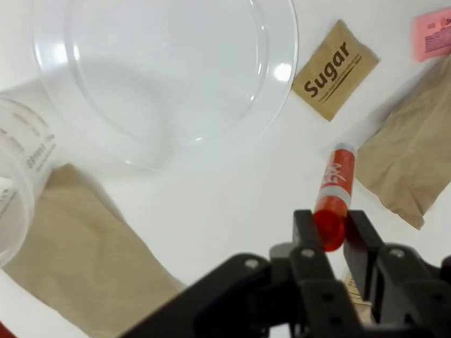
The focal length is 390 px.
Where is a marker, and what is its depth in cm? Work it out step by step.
Pixel: (333, 202)
Endpoints: (319, 194), (350, 199)
Apparent size = √((350 − 319)² + (199 − 194)²) = 31 px
Actual size ≈ 1.5 cm
Depth = focal length × actual size / apparent size = 390 × 1.5 / 31 = 18.9 cm
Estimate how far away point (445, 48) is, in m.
0.324
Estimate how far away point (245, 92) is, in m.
0.311
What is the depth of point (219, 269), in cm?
11.8
